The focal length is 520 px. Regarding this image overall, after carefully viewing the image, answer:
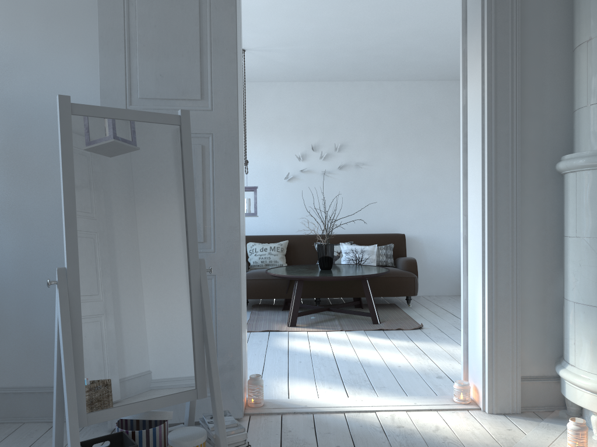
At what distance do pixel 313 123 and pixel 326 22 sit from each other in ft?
6.86

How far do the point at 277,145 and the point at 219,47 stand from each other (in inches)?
161

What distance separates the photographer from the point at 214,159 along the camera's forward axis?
103 inches

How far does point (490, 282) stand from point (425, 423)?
0.80m

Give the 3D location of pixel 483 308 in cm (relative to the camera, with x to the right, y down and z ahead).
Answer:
(99, 40, 277)

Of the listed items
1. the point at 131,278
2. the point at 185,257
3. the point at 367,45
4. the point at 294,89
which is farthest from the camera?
the point at 294,89

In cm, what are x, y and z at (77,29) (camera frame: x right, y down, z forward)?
(-115, -106, 269)

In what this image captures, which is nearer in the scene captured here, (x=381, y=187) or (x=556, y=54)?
(x=556, y=54)

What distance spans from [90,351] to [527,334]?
220 cm

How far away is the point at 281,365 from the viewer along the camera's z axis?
3.70 m

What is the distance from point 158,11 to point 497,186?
194cm

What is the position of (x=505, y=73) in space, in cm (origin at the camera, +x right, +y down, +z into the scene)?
(108, -83, 269)

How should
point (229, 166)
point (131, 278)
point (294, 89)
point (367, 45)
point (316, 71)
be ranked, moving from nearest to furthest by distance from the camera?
point (131, 278) < point (229, 166) < point (367, 45) < point (316, 71) < point (294, 89)

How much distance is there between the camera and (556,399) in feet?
9.14

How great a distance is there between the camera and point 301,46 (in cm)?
530

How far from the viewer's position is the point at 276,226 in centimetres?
672

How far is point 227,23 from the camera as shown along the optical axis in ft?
8.56

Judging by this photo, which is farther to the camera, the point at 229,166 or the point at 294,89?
the point at 294,89

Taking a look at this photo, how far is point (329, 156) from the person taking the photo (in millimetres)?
6705

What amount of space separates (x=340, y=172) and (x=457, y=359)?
344 cm

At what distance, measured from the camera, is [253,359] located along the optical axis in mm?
3858

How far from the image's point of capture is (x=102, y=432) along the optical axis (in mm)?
2572

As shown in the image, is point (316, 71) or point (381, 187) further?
point (381, 187)
